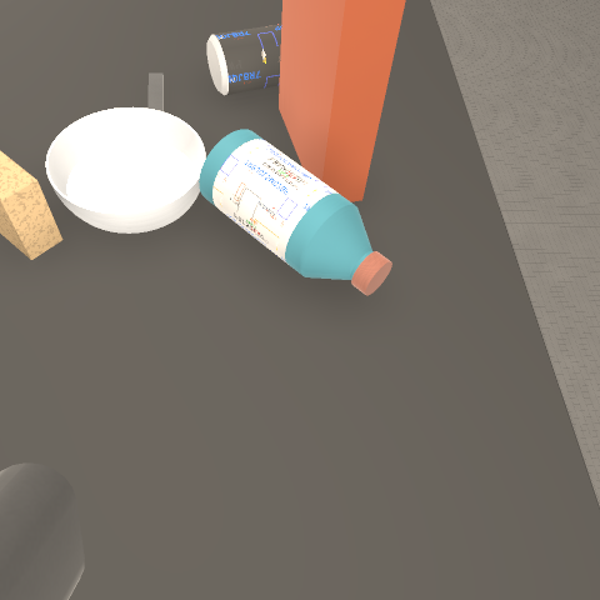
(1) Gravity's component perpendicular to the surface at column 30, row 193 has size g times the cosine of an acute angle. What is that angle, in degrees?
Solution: 89
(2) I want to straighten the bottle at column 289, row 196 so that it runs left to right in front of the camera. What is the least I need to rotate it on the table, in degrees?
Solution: 43
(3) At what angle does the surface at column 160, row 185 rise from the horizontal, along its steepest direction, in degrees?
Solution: 0
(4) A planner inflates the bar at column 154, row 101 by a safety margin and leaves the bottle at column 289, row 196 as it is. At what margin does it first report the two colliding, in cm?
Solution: 10.7
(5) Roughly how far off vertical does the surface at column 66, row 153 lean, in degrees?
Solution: 14
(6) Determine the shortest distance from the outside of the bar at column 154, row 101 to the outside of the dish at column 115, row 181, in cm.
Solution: 2.4
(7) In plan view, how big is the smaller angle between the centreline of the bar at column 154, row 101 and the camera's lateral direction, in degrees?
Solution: 83
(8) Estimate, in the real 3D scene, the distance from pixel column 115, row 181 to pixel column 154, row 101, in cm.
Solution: 10.5
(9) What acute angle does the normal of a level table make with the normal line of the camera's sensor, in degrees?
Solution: 34
